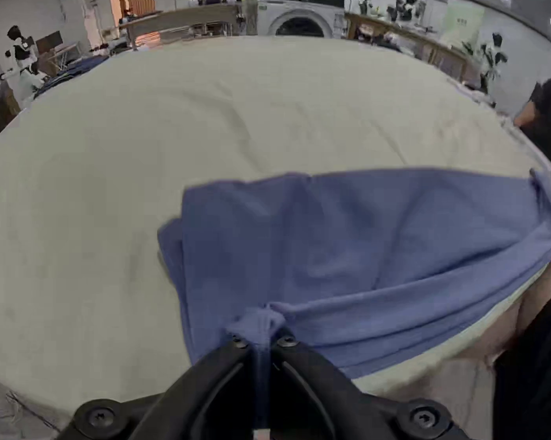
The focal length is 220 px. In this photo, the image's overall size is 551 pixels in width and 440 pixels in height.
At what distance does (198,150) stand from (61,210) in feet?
0.490

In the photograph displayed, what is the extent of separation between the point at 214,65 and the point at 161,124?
267 millimetres

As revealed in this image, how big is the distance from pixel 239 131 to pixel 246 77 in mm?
189

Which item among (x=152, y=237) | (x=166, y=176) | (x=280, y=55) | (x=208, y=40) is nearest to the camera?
(x=152, y=237)

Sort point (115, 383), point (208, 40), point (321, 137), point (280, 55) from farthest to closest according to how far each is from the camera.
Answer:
point (208, 40) > point (280, 55) > point (321, 137) > point (115, 383)

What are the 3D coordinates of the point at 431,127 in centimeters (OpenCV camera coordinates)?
(25.6, -15.2, 29.2)

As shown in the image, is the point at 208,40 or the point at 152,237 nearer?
the point at 152,237

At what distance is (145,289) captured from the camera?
0.119m

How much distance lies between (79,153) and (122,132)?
0.062 m

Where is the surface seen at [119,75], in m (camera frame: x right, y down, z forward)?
(-0.387, -0.378, 0.398)

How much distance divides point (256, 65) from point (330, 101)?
211 millimetres

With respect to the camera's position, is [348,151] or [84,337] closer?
[84,337]

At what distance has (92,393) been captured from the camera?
0.075 m

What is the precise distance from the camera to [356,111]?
0.279 meters

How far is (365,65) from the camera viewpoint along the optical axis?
19.72 inches

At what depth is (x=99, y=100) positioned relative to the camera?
0.967 feet

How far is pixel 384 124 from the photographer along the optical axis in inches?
10.43

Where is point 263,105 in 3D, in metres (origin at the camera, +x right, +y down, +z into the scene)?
(-0.013, -0.145, 0.261)

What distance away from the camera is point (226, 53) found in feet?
1.545

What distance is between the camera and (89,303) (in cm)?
10.6

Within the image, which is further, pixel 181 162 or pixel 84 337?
pixel 181 162

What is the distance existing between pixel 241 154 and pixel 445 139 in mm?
316

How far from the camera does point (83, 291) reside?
11.0 cm
